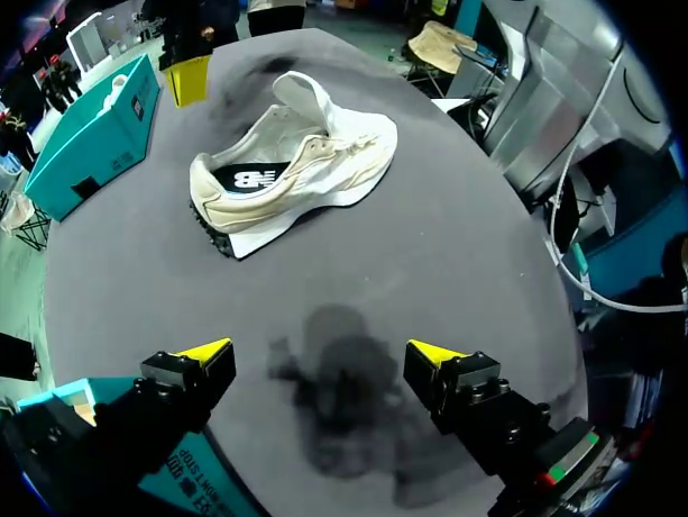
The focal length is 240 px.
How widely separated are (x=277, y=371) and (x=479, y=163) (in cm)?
47.2

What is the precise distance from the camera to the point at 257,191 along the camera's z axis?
0.651 feet

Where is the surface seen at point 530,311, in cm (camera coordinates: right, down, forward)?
(29.4, 8.2, 28.1)

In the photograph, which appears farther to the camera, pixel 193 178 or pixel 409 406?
pixel 409 406

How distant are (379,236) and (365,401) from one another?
0.194m

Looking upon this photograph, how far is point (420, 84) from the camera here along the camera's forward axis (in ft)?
5.522

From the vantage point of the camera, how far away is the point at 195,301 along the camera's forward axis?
23.6cm

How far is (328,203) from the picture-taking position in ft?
0.946

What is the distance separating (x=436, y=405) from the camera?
0.251 feet

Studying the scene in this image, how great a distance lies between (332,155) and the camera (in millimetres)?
223

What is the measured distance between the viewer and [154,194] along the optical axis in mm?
279

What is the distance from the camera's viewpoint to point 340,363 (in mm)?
234

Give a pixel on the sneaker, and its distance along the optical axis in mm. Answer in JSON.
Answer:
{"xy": [296, 171], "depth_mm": 202}

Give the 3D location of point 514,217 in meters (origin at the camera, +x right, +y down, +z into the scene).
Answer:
(0.306, -0.073, 0.341)

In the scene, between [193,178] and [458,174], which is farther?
[458,174]

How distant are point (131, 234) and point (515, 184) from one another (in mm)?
1011

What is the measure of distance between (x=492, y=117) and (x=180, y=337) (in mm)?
1000
